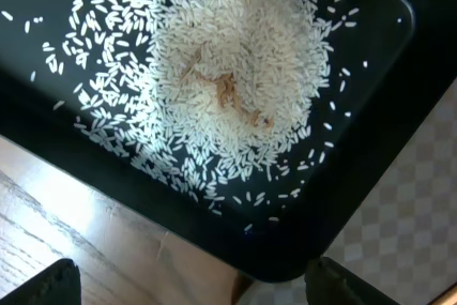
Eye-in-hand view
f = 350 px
The straight-line distance between the gripper tips and the black tray at (417,52) is 19.2 cm.
